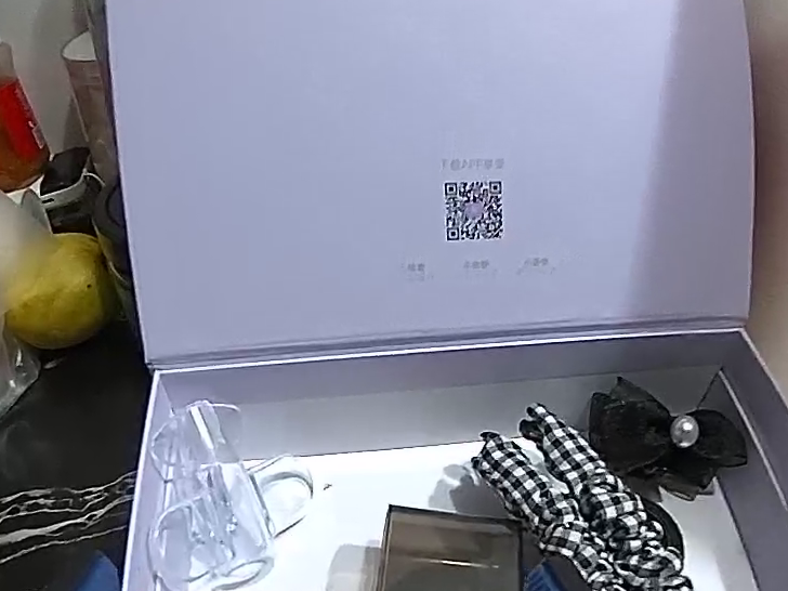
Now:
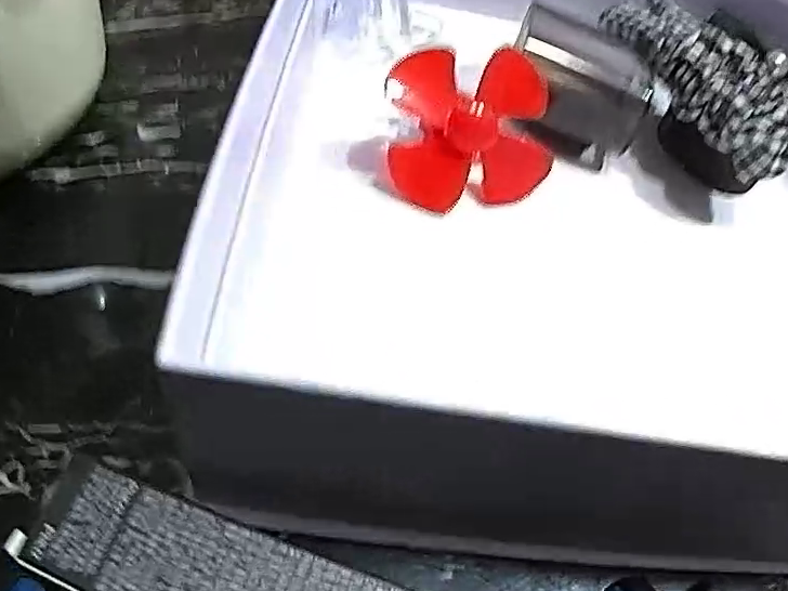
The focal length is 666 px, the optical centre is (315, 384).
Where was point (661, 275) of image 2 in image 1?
out of view
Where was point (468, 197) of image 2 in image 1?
out of view
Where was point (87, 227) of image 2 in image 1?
out of view
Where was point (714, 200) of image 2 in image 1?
out of view
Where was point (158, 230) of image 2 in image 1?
out of view
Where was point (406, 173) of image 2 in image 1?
out of view
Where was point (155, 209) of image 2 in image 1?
out of view
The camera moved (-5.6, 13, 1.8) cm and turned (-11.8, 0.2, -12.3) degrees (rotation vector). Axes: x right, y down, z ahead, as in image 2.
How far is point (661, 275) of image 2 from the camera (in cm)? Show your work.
In image 1: out of view, so can't triangulate
Estimated depth ≈ 18.0 cm
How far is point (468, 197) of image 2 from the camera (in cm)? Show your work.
In image 1: out of view, so can't triangulate
Estimated depth ≈ 18.8 cm
